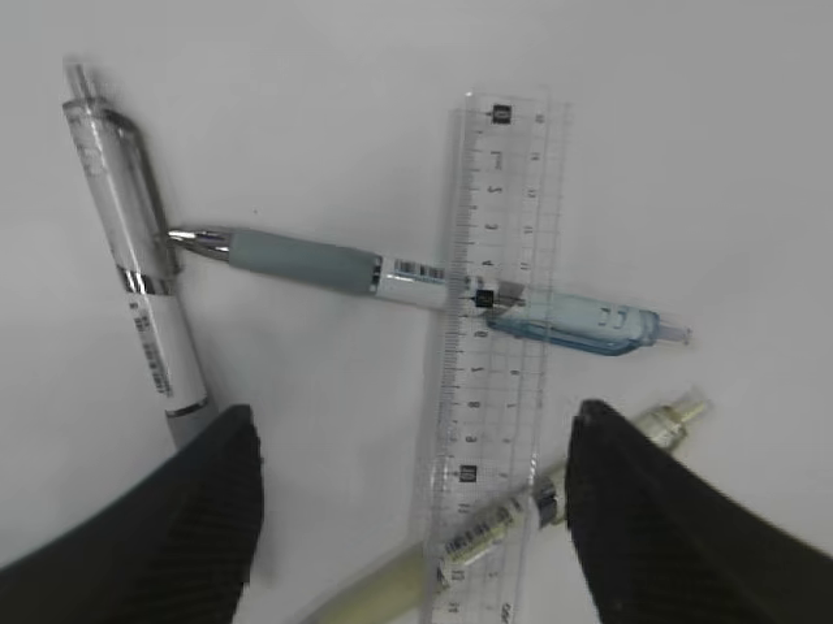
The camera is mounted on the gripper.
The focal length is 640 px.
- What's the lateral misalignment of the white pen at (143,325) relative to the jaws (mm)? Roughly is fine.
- Should be 69 mm to the left.
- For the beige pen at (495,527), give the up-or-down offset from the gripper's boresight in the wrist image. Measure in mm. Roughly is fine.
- 68 mm down relative to the gripper axis.
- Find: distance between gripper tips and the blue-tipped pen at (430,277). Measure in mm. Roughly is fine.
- Around 63 mm, I'd say.
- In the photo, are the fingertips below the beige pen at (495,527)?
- No.
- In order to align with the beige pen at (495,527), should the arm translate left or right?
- The answer is right.
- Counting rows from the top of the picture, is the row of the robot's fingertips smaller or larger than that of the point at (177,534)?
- The row number is smaller for the robot's fingertips.
